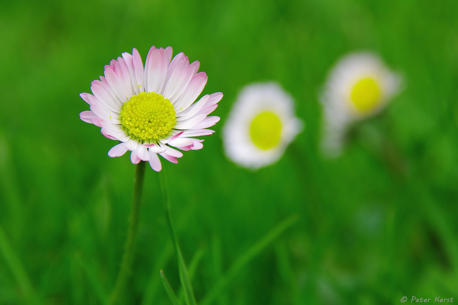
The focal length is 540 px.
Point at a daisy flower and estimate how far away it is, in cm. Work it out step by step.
Pixel: (151, 106)
Endpoints: (81, 96), (213, 110)
Span in pixels = sqrt((213 - 81)**2 + (110 - 96)**2) = 133 px
Physical span ~ 1.9 cm
Depth = focal length * physical span / span in pixels = 540 * 1.9 / 133 = 7.7 cm
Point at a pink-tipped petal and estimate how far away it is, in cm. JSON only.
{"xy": [156, 70], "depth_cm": 8.0}
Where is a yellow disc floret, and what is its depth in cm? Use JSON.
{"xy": [147, 117], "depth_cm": 7.7}
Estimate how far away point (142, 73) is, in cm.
7.9
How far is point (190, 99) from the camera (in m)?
0.080
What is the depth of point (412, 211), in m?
0.118
